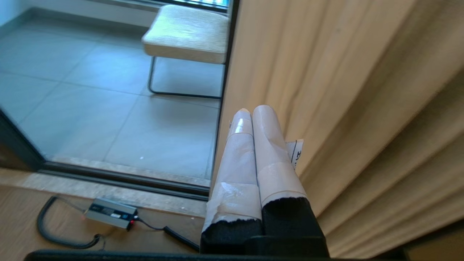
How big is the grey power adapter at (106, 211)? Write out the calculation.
Physical span ~ 23.5 cm
Edge pixels: (90, 206), (136, 220)
Span in the image = sqrt((136 - 90)**2 + (220 - 206)**2) = 48 px
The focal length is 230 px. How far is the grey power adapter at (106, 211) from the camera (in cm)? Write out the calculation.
Depth = focal length * physical span / span in the image = 230 * 23.5 / 48 = 112.6 cm
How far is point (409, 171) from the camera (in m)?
0.347
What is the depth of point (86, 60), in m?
1.902
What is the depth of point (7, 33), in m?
1.959
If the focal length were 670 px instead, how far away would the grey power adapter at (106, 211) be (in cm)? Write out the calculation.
Depth = focal length * physical span / span in the image = 670 * 23.5 / 48 = 328.0 cm
